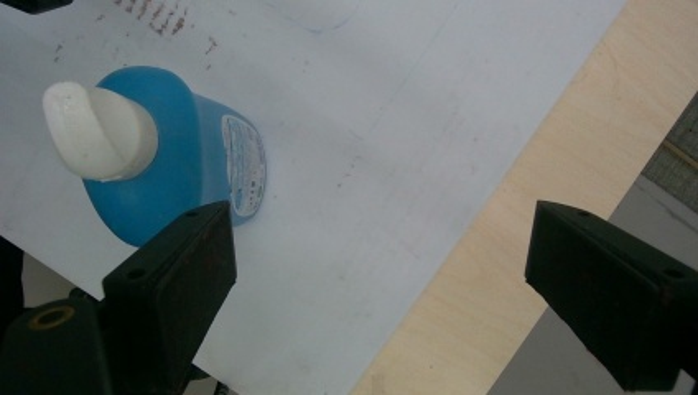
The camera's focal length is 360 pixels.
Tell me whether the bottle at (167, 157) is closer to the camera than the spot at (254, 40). yes
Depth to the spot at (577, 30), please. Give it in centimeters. 32.2 cm
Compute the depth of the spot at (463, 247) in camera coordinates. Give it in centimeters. 33.5 cm
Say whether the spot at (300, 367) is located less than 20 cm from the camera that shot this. no
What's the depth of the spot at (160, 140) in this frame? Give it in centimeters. 14.4 cm
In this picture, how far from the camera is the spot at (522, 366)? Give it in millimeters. 1021 mm
